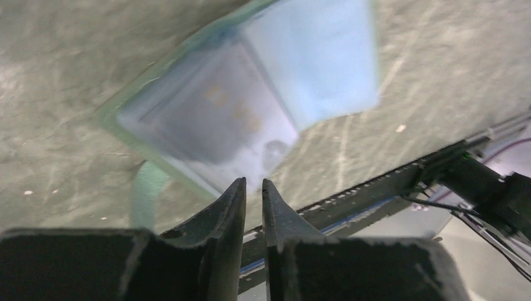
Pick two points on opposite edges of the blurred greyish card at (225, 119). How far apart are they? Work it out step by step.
Physical span ≈ 7.0 cm
Endpoints: (172, 163), (268, 84)
Apparent span = sqrt((268 - 172)^2 + (163 - 84)^2) = 124 px
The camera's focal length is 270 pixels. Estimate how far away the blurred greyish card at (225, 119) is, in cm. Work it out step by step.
Depth = focal length * physical span / apparent span = 270 * 7.0 / 124 = 15.2 cm
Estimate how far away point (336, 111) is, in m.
0.194
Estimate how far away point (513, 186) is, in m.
0.374
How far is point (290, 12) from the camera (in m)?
0.135
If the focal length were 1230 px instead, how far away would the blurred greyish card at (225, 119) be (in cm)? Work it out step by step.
Depth = focal length * physical span / apparent span = 1230 * 7.0 / 124 = 69.4 cm
